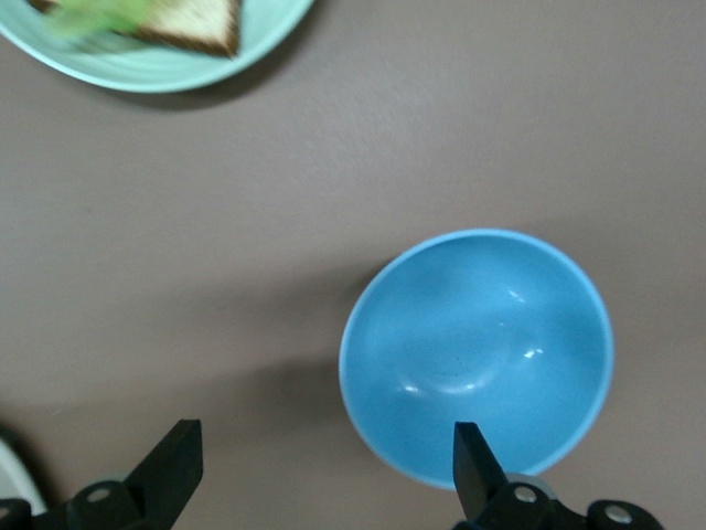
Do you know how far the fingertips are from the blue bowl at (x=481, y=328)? around 5.0 inches
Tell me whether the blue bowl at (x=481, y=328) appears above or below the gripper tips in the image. above
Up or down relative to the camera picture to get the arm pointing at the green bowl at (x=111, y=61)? up
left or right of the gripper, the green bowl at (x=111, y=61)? left
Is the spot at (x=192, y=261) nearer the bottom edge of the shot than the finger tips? no
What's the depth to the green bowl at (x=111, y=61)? around 8.6 inches
